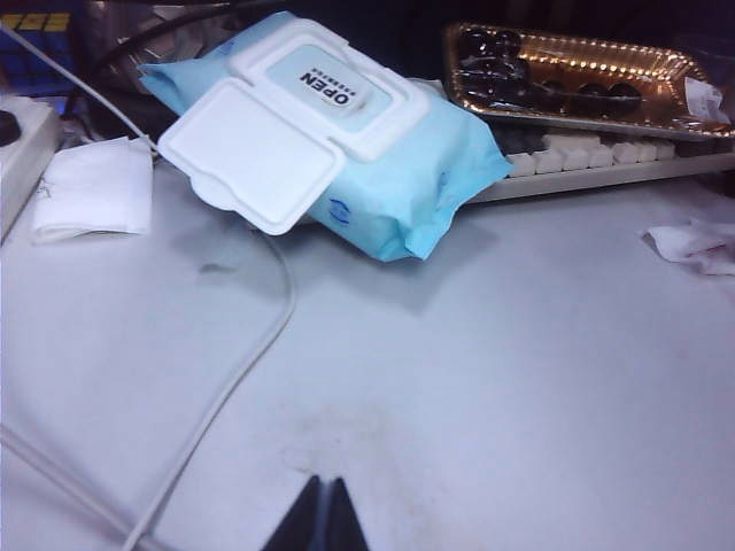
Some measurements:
What's the distance from my viewpoint to the wipes packet located at (346, 138)?
1. 14.0 cm 2. 6.5 cm 3. 30.1 cm
3. 30.1 cm

Is the spot at (245, 455) nearer the camera than the spot at (625, 43) is?
1. No 2. Yes
2. Yes

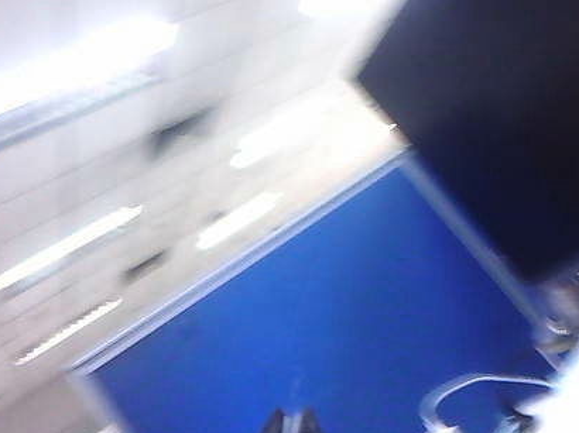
What's the distance from my viewpoint to the blue partition located at (315, 322)?
1. 182.0 cm 2. 99.3 cm
2. 99.3 cm

Is the spot at (569, 169) nearer the camera than the spot at (414, 289) is?
1. No 2. Yes
2. Yes

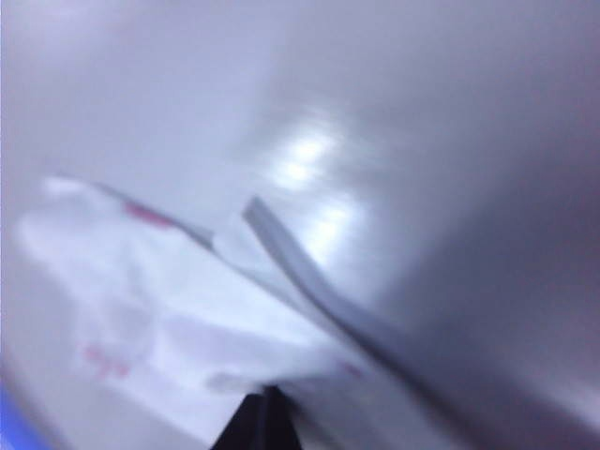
What's the distance from my viewpoint to the spot at (148, 103)?
1. 9.4 cm 2. 19.4 cm
1. 9.4 cm

